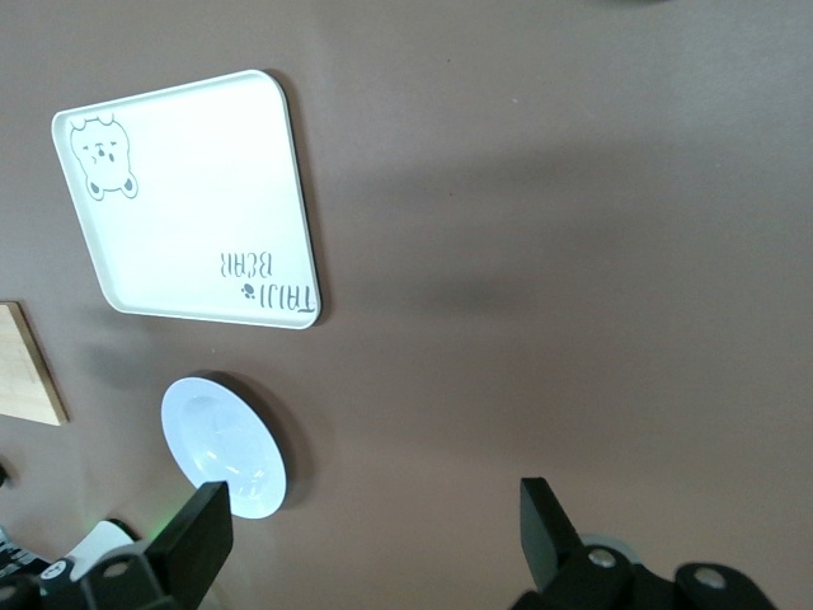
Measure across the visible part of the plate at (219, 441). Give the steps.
Actual span ≈ 21.8 cm
Edges: (173, 385), (274, 511)
Span in pixels = √((274 − 173)² + (511 − 385)²) = 161 px
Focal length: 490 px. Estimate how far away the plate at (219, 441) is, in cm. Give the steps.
Distance = focal length × actual span / span in pixels = 490 × 21.8 / 161 = 66.3 cm
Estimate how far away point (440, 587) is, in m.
0.608
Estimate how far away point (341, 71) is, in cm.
43.4
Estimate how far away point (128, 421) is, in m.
0.815
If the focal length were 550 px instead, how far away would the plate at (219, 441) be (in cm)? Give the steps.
Distance = focal length × actual span / span in pixels = 550 × 21.8 / 161 = 74.5 cm
